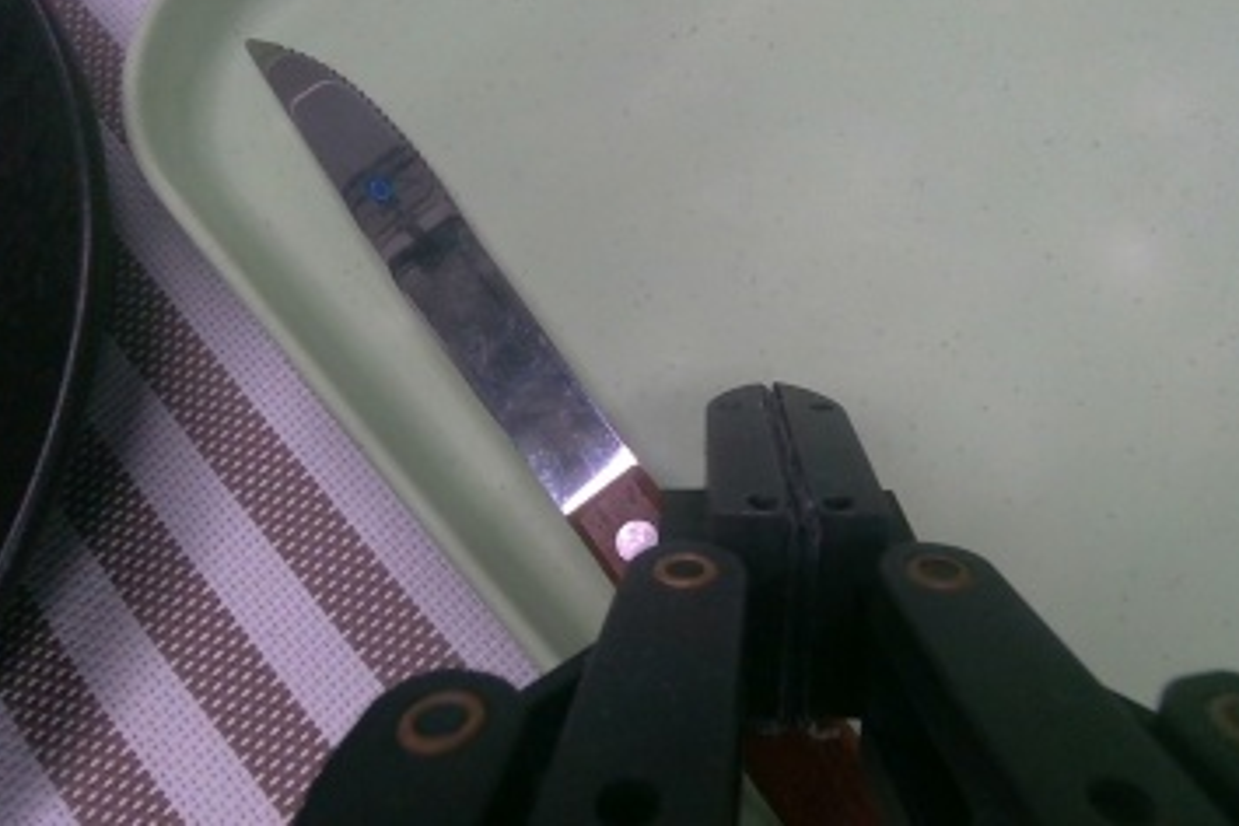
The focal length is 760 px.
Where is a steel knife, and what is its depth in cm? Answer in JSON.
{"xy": [456, 302], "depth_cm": 12.1}
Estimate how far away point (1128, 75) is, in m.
0.12
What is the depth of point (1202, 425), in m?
0.11
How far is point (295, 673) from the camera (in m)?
0.11
